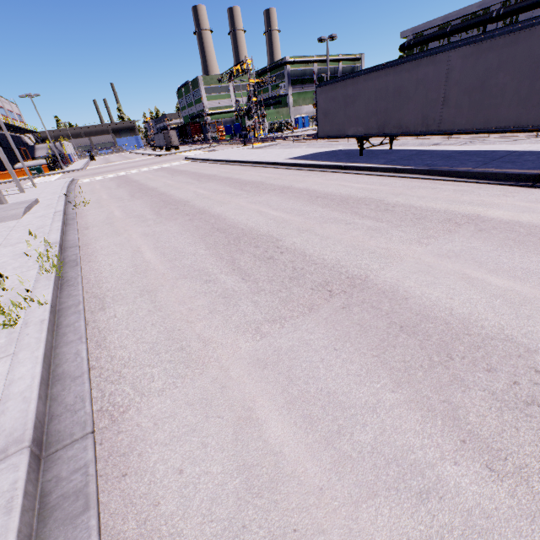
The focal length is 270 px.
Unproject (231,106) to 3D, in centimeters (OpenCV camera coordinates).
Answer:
(-1063, -4520, 7475)

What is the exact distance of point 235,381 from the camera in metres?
2.96

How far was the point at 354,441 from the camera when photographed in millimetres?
2260

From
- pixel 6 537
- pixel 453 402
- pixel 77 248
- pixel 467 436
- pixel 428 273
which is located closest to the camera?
pixel 6 537

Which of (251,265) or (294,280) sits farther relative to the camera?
(251,265)

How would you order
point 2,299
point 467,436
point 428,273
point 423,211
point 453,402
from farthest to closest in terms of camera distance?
point 423,211 → point 2,299 → point 428,273 → point 453,402 → point 467,436

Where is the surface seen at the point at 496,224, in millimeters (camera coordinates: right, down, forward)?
(4631, -923, 5520)

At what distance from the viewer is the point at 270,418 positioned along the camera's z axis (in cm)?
253

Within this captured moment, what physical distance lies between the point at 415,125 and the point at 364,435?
41.4 feet

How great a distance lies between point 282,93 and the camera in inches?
2645

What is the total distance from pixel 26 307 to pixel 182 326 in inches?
112

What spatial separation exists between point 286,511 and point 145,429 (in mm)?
1500

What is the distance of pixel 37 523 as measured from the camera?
1988mm

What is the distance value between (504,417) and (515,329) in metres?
1.28

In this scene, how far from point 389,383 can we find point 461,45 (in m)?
11.8

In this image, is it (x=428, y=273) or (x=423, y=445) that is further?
(x=428, y=273)

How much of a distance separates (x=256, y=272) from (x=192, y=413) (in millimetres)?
2800

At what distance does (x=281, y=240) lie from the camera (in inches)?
249

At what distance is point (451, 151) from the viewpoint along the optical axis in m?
12.0

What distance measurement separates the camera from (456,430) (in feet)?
7.32

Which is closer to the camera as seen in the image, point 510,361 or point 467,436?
point 467,436

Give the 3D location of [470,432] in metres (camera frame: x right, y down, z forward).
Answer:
(1.64, 1.33, 2.21)

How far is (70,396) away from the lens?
2990 mm
